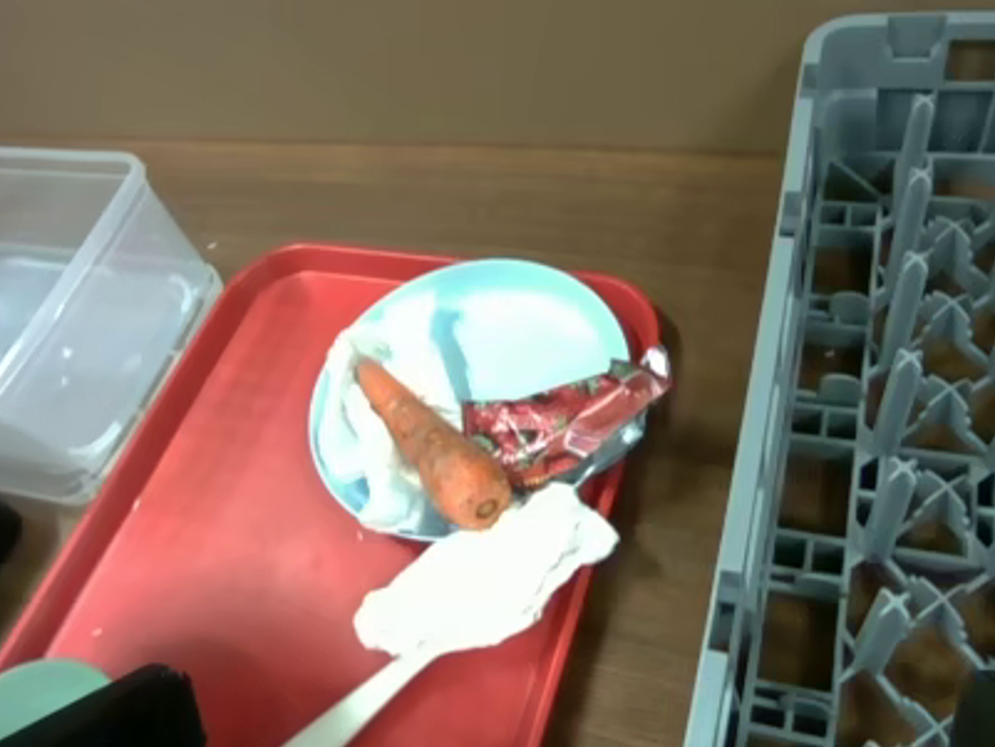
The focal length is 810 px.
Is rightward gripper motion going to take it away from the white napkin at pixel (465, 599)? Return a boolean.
True
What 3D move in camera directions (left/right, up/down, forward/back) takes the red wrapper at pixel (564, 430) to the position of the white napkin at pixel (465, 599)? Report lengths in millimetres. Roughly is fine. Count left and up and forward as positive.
[+46, -78, -21]
